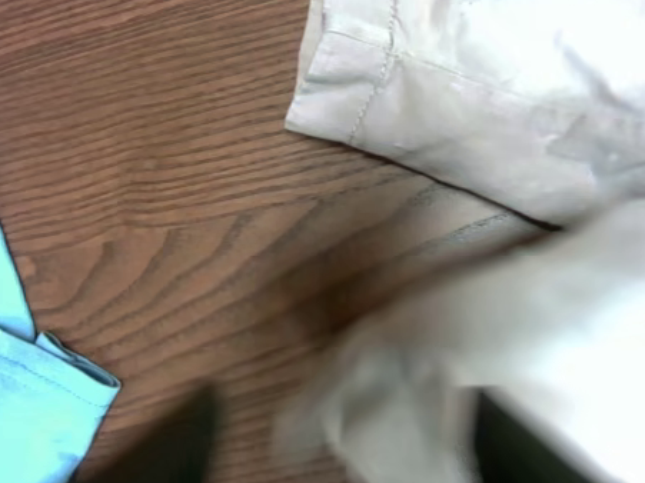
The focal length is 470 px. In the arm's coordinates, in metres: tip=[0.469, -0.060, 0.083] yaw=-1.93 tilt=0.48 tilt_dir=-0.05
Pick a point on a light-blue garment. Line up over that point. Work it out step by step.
Light-blue garment: at (0, 397)
Where the gripper would land: (378, 327)
Gap right in the image: about -0.159 m
Gap up in the image: about -0.036 m
Image right, in the arm's axes = (cos(yaw), sin(yaw)) = (cos(-1.93), sin(-1.93)) = (-0.352, -0.936)
Image up, in the arm's axes = (-sin(yaw), cos(yaw)) = (0.936, -0.352)
Move = gap right * image right + gap up * image up = -0.159 * (-0.352, -0.936) + (-0.036) * (0.936, -0.352) = (0.022, 0.161) m
Target = tip + move = (0.469, -0.060) + (0.022, 0.161) = (0.491, 0.101) m
Distance to move = sqrt(0.022^2 + 0.161^2) = 0.162 m
Already lined up (within 0.02 m)? 0.162 >= 0.02, so no
